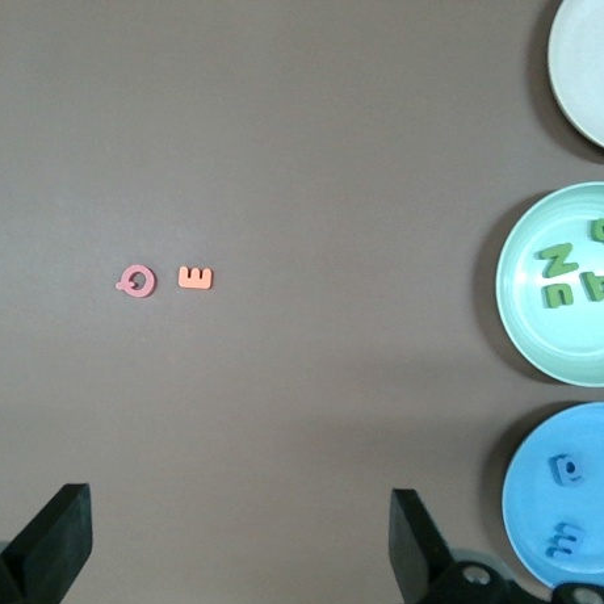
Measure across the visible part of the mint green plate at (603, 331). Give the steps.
Real size ≈ 19.7 cm
Edge pixels: (592, 183), (592, 385)
Size in the image = 385 - 183 = 202 px
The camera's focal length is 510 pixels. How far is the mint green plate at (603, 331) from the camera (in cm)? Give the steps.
Distance = focal length · real size / size in the image = 510 · 19.7 / 202 = 49.7 cm
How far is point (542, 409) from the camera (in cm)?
52.0
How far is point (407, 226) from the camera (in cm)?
51.4
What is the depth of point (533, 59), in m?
0.51
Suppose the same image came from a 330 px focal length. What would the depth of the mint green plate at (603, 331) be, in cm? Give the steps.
Distance = focal length · real size / size in the image = 330 · 19.7 / 202 = 32.2 cm
